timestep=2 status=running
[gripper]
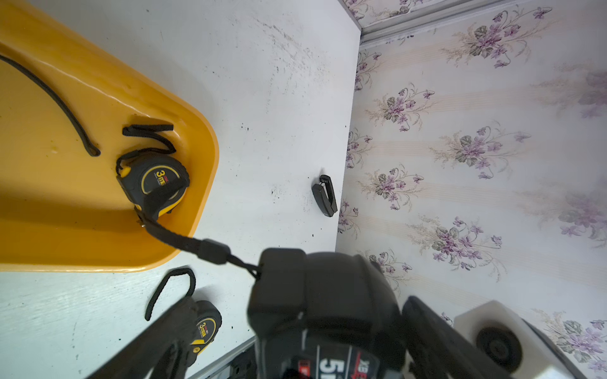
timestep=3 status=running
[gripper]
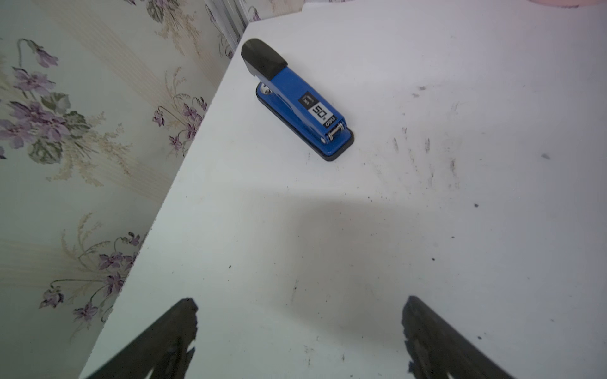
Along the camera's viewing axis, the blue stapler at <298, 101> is 19.6 centimetres out.
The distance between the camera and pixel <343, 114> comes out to 22.9 centimetres.
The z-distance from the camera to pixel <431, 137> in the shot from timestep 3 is 18.8 centimetres.
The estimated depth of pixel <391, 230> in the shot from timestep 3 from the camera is 16.6 centimetres.
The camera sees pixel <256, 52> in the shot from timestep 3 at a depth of 22.3 centimetres.
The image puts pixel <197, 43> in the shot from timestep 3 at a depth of 36.1 centimetres.
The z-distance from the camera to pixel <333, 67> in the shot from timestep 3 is 26.5 centimetres.
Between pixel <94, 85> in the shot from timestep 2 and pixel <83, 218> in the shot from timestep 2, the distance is 12.6 centimetres.
